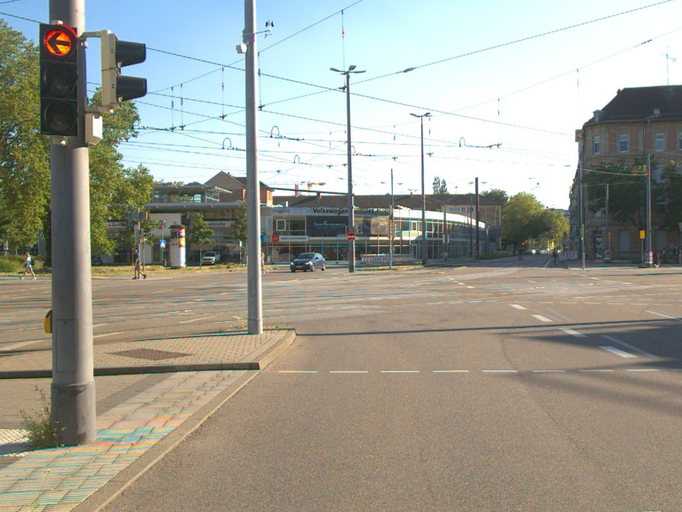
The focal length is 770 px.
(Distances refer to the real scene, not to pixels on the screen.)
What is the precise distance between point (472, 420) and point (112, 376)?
4.88 meters

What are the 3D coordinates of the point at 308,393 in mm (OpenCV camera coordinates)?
(-362, 1460, 8680)

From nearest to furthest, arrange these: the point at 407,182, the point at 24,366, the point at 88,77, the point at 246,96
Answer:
the point at 88,77, the point at 24,366, the point at 246,96, the point at 407,182

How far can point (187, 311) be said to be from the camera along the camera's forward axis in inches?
816

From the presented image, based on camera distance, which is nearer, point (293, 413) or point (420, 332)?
point (293, 413)

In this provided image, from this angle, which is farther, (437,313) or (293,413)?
(437,313)

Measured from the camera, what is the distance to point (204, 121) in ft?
81.5

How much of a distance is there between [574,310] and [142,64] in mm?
15855

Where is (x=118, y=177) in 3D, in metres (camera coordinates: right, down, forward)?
(-21.05, -7.11, 75.09)

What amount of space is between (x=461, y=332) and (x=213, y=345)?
17.8 feet

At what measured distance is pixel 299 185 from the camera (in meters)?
56.6

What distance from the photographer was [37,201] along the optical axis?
65.8 m

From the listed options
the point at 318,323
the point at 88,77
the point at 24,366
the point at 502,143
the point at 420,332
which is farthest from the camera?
the point at 502,143

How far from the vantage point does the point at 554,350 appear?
41.7 feet

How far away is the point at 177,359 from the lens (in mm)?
10733

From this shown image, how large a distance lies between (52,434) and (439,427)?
128 inches

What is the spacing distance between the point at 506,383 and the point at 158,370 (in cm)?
444

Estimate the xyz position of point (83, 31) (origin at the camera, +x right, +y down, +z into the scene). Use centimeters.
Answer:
(-205, -170, 631)

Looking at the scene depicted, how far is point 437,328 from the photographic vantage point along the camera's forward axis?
16079 millimetres

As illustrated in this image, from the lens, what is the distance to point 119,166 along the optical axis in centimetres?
7252

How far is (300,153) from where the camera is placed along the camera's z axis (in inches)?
1222

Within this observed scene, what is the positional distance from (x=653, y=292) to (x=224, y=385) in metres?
21.7

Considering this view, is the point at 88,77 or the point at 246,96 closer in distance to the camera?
the point at 88,77
